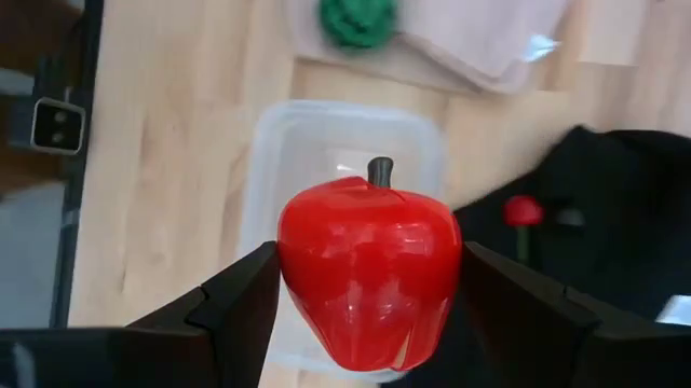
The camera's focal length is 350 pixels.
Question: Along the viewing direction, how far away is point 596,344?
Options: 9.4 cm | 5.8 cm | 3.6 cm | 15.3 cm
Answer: 5.8 cm

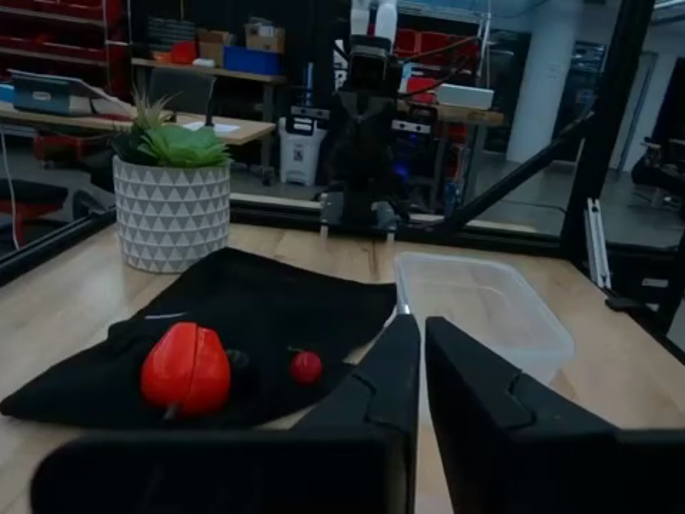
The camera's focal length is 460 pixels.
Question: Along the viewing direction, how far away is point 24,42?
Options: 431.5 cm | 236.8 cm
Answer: 431.5 cm

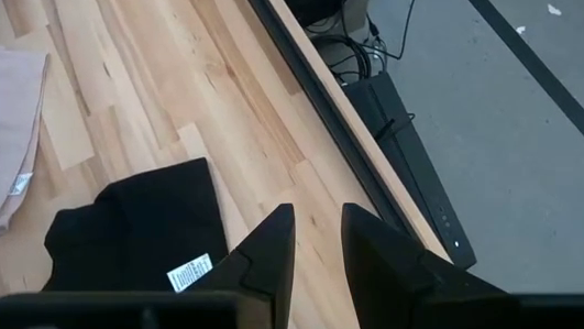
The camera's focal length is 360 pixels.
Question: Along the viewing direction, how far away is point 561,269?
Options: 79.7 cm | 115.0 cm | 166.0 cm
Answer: 115.0 cm

